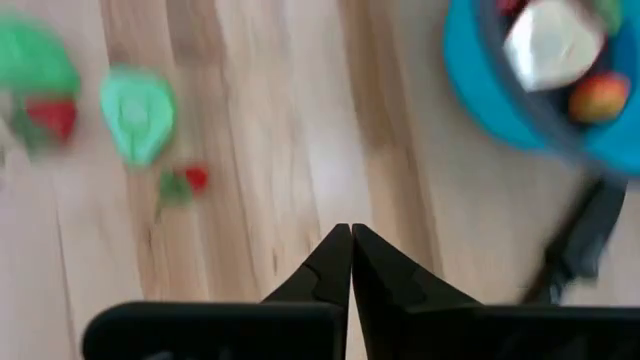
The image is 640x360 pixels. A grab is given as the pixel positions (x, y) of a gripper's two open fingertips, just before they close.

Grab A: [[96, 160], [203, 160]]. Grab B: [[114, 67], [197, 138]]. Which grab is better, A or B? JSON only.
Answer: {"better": "B", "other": "slips"}

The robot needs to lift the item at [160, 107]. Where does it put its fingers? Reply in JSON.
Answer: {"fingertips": [[91, 120], [198, 113]]}

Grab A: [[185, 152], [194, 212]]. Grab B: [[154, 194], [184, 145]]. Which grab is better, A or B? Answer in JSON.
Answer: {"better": "A", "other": "blocked"}

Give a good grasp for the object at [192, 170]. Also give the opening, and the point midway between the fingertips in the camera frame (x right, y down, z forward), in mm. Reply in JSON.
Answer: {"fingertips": [[183, 154], [186, 211]], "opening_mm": 41, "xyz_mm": [-97, 1, 231]}

